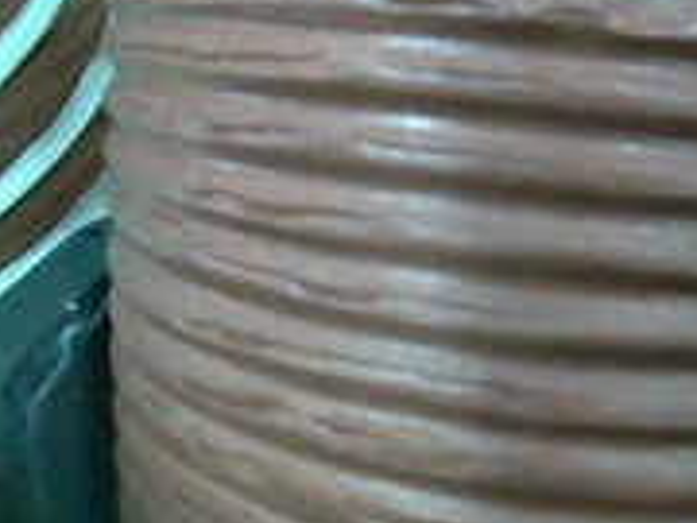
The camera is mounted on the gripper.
Operator: How far is the spot at pixel [129, 40] from me, looking through this camera? Report lengths in millimeters. Format: JSON
Robot: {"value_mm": 66}
Operator: How far away does the spot at pixel [551, 424] sit from the point where this was shot? Report lengths in millimeters. Format: JSON
Robot: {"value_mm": 51}
Operator: Report the point-to-point distance between the ribbed wall seen at [536, 207] and the spot at pixel [551, 424]. Report lengths in millimeters. Format: JSON
Robot: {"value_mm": 13}
Operator: Which is nearer to the camera, would you say: the spot at pixel [25, 168] or the spot at pixel [191, 207]? Format: JSON
Robot: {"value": "spot at pixel [191, 207]"}
Operator: Which is farther out, the spot at pixel [79, 110] or the spot at pixel [555, 451]? Format: JSON
Robot: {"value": "spot at pixel [79, 110]"}
Operator: Depth reading at the ribbed wall seen at [536, 207]? Report lengths in millimeters. Format: JSON
Robot: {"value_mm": 50}
Operator: I want to know how far the spot at pixel [191, 207] is from the spot at pixel [555, 451]. Report lengths in millimeters. Format: JSON
Robot: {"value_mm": 30}
